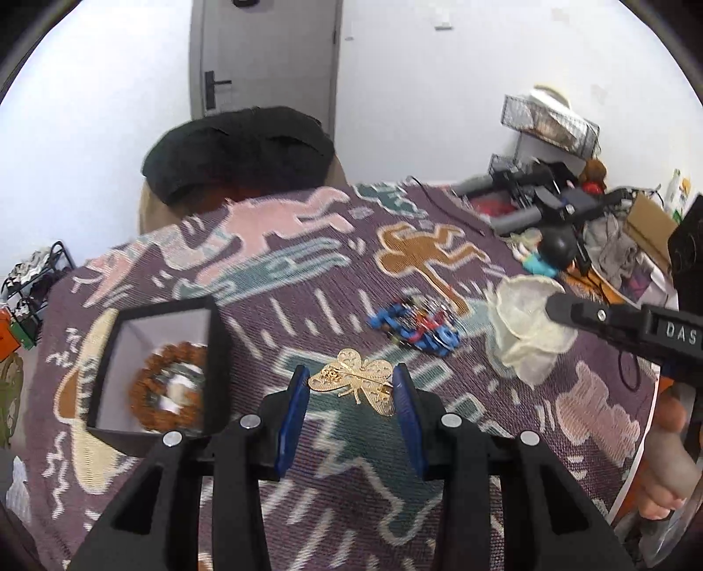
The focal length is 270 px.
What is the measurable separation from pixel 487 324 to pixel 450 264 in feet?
0.350

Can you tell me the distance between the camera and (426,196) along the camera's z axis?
1.622 ft

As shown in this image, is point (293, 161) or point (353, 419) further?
point (293, 161)

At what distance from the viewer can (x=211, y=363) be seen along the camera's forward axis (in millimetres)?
162

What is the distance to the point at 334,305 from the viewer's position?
0.906ft

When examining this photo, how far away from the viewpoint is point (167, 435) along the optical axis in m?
0.061

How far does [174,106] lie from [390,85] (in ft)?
3.709

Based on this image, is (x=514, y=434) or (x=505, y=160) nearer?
(x=514, y=434)

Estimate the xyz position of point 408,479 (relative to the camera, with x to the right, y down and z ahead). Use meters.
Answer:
(0.040, 0.126, 0.158)

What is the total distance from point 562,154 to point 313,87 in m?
1.423

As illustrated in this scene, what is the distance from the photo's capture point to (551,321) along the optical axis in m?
0.135

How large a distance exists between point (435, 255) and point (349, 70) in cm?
150.4

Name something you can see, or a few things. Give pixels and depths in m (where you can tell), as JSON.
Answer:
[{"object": "patterned cloth", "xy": [435, 488], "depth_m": 0.152}, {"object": "gold butterfly brooch", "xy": [357, 382]}, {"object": "open black box", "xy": [210, 352], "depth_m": 0.166}]

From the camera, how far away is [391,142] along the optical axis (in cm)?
115.2

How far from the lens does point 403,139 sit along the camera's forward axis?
42.56 inches

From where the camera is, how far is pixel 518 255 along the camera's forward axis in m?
0.365

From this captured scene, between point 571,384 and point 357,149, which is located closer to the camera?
point 571,384

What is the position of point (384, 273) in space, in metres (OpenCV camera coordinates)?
(0.038, -0.032, 0.318)
